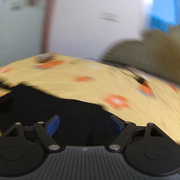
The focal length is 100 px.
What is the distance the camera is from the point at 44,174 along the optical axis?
0.032 meters

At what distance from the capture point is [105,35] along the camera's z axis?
3.468 ft

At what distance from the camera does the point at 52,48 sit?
4.099 feet

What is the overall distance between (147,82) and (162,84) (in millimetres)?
170

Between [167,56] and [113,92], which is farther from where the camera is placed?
[167,56]

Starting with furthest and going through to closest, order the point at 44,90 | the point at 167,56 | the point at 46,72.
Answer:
the point at 167,56 → the point at 46,72 → the point at 44,90

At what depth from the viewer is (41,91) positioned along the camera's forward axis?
304mm

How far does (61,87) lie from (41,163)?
331 millimetres

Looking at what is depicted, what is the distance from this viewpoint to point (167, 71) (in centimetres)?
99.8

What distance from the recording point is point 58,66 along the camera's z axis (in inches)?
22.33

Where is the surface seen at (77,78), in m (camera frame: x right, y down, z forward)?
(-0.054, -0.052, 0.456)

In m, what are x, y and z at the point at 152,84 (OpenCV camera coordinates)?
(0.397, -0.034, 0.572)

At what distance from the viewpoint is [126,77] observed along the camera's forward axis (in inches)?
23.69

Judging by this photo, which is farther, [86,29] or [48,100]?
[86,29]

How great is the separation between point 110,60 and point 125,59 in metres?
0.178

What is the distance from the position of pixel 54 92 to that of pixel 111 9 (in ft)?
3.807

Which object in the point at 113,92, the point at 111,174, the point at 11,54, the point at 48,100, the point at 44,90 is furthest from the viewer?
the point at 11,54

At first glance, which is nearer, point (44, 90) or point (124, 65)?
point (44, 90)

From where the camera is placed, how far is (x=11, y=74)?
36.5cm

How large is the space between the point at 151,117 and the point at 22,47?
1.199 metres

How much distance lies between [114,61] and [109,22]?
0.464m

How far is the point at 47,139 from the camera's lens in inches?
2.45

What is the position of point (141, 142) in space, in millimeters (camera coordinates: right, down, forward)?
(36, 35, 57)
